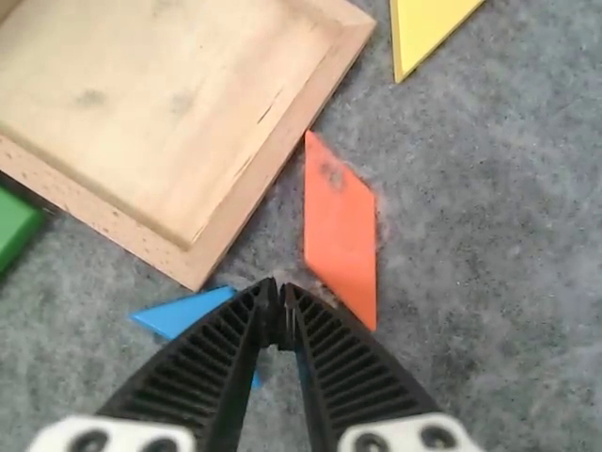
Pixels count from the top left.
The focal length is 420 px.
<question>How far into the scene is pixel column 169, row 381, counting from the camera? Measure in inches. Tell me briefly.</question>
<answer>The camera is separated from pixel column 169, row 381 by 3 inches.</answer>
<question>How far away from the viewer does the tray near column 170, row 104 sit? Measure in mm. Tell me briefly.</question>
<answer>The estimated depth of the tray near column 170, row 104 from the camera is 155 millimeters.</answer>
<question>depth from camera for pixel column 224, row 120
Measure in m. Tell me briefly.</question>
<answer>The distance from the camera to pixel column 224, row 120 is 0.16 meters.</answer>
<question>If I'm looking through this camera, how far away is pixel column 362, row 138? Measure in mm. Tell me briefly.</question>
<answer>Pixel column 362, row 138 sits 165 millimeters from the camera.</answer>
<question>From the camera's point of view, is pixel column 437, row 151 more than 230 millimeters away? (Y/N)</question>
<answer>N.</answer>
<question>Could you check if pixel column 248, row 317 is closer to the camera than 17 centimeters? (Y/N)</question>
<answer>Y.</answer>
